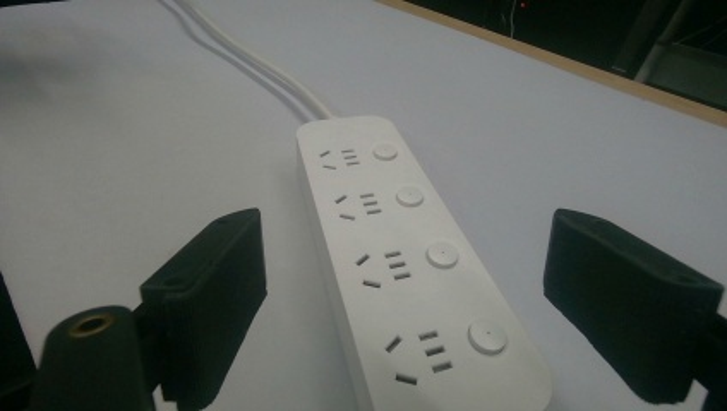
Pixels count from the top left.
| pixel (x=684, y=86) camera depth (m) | 1.33 |
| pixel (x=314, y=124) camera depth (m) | 0.25 |
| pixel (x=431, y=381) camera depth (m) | 0.13 |
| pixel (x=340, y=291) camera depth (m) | 0.16 |
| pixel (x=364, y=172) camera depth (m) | 0.21 |
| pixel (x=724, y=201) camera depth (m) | 0.27 |
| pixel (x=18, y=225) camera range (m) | 0.21 |
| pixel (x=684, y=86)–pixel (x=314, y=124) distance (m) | 1.65 |
